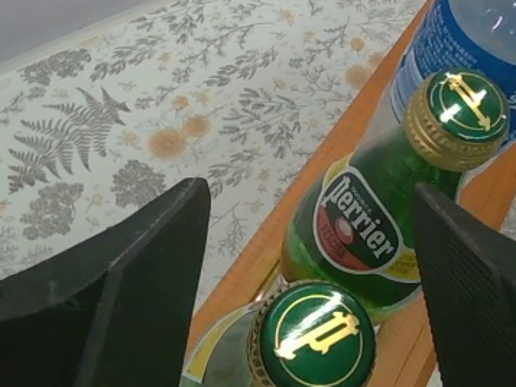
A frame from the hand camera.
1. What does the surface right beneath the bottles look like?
Brown, like wood
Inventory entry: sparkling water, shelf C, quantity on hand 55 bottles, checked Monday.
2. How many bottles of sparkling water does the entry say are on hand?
The entry lists 55 bottles on hand.
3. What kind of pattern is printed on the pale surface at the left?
Ferns, leaves and flowers
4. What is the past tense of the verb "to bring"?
The past tense of "to bring" is "brought".
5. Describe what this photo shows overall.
Two green bottles with green and gold caps stand between a pair of black gripper fingers, and one of them has a red label reading "perrier". A clear and blue container is partly visible at the upper right. Behind them is a pale surface with a grey and tan plant print.
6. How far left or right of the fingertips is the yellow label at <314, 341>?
right: 0.2 centimetres
